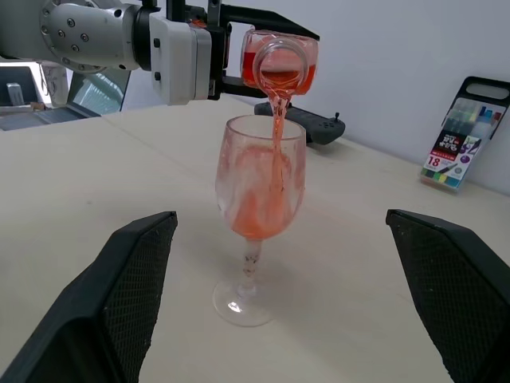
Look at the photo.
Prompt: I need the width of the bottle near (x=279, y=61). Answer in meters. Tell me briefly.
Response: Best guess: 0.054 meters.

